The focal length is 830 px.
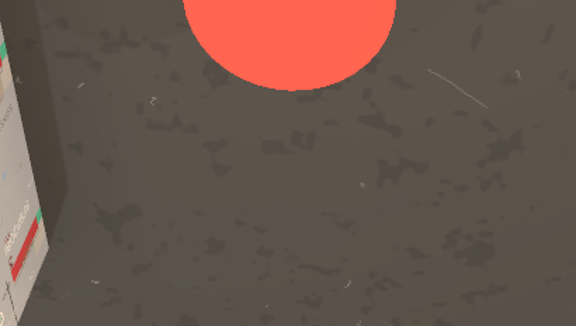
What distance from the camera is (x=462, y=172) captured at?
269 millimetres

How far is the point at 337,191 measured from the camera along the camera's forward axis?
0.278 metres

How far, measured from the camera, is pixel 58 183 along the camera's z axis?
0.285 meters

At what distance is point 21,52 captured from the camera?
9.90 inches

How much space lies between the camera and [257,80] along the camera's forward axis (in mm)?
191

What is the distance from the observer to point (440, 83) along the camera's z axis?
9.73 inches
